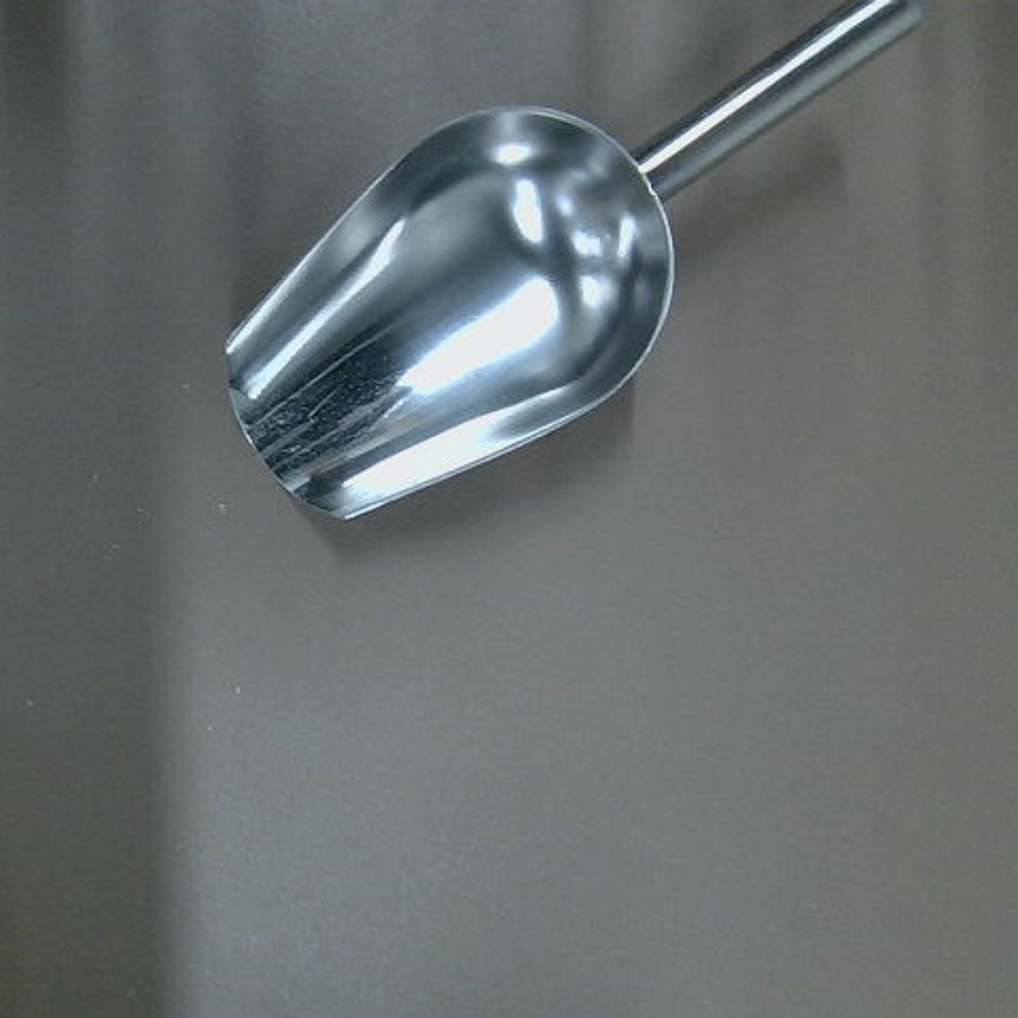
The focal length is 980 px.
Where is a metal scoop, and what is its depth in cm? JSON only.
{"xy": [486, 295], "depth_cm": 31.5}
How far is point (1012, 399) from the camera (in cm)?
34.5
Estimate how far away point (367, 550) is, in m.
0.337
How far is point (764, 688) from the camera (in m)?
0.344
